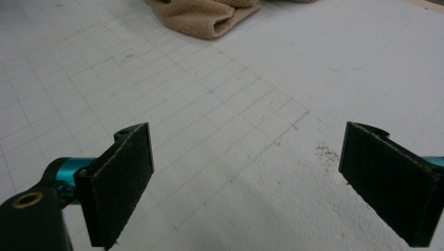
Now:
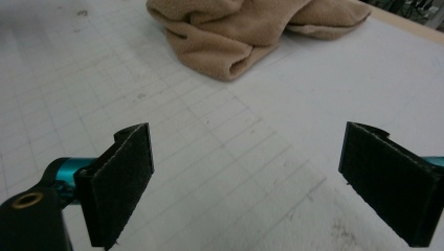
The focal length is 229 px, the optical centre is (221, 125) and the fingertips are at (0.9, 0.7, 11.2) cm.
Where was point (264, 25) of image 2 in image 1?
out of view
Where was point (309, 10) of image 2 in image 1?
out of view
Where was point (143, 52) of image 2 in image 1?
[129, 20]
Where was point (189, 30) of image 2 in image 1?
out of view
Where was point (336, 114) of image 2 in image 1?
[316, 61]
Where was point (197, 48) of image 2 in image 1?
[181, 10]
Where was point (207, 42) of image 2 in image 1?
[191, 3]
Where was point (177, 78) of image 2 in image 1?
[163, 40]
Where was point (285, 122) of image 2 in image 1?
[269, 69]
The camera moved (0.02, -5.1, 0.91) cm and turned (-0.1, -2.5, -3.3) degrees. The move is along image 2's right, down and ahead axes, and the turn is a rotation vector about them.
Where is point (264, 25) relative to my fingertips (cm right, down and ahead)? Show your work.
Match in image 1: out of view, so can't triangulate
Depth: about 26.6 cm
Right of the camera = (x - centre x) * depth / focal length = (264 - 221) * 26.6 / 229 = 5.0 cm
Down from the camera = (y - centre y) * depth / focal length = (25 - 125) * 26.6 / 229 = -11.6 cm
From the fingertips = (right, down, depth) - fingertips = (5.0, -11.6, 26.6) - (0.9, 0.7, 11.2) = (4.1, -12.3, 15.4) cm
Between the fingers? no
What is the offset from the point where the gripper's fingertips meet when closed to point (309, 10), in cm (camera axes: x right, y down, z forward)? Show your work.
Match in image 1: out of view, so can't triangulate
Depth: about 28.6 cm
Right of the camera: about 11.1 cm
Down from the camera: about -14.5 cm
From the fingertips = (right, down, depth) - fingertips = (11.1, -14.5, 28.6) - (0.9, 0.7, 11.2) = (10.2, -15.2, 17.4) cm
Between the fingers? no
